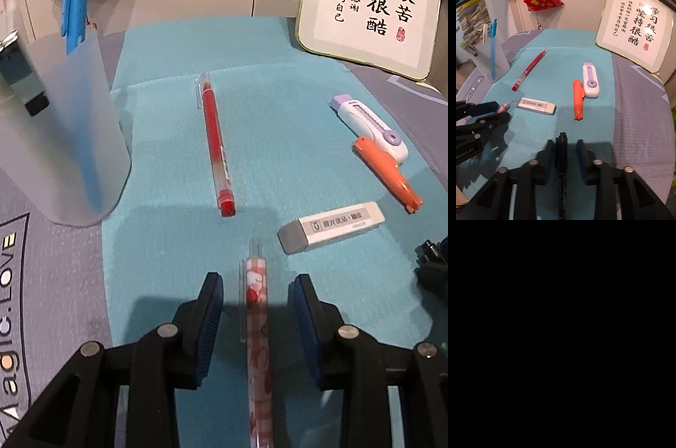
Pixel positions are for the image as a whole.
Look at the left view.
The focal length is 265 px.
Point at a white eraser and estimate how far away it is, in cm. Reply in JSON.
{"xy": [332, 227], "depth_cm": 14.0}
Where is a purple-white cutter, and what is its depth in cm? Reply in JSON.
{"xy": [369, 127], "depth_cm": 18.5}
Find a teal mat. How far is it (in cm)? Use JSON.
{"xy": [282, 75], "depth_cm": 23.3}
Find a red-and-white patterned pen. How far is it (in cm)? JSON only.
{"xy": [256, 300], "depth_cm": 11.8}
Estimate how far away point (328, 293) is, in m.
0.130
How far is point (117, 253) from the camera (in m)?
0.127
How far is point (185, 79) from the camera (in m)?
0.215
